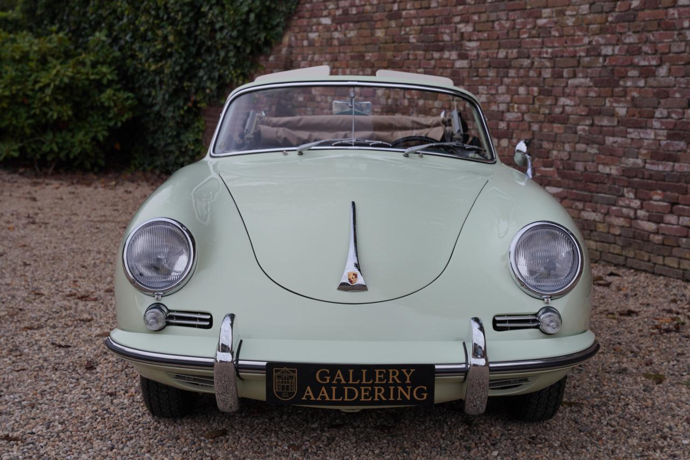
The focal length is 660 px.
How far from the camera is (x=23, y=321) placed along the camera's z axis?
4.05 metres

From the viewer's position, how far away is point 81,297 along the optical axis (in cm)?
455

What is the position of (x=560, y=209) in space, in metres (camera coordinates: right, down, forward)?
(0.84, -0.08, 2.59)

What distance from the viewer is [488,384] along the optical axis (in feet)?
7.22

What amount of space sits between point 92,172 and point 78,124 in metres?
0.80

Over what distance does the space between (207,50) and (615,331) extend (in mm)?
6613

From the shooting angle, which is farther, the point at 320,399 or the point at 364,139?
the point at 364,139

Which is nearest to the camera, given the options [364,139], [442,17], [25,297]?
[364,139]

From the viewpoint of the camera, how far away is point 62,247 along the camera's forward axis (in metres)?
5.98

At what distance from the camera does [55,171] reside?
9844 millimetres

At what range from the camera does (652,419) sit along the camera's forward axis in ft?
9.46

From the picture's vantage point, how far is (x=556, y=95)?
5.59 meters

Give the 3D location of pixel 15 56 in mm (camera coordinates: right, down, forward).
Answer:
(-4642, -2444, 9289)

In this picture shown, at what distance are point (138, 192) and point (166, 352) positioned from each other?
6934 mm

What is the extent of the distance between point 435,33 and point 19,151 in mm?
6404

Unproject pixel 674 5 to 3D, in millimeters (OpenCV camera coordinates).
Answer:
(2370, -1619, 4750)

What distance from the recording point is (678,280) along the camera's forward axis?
495cm

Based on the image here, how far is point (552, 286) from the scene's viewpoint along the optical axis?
2350 millimetres

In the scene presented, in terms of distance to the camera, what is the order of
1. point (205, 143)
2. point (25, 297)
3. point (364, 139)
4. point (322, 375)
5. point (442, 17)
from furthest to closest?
point (205, 143) → point (442, 17) → point (25, 297) → point (364, 139) → point (322, 375)

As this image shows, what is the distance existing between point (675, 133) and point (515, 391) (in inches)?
131

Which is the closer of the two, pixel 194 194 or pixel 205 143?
pixel 194 194

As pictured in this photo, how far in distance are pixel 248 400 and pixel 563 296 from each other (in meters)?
1.45

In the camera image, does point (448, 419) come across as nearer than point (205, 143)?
Yes
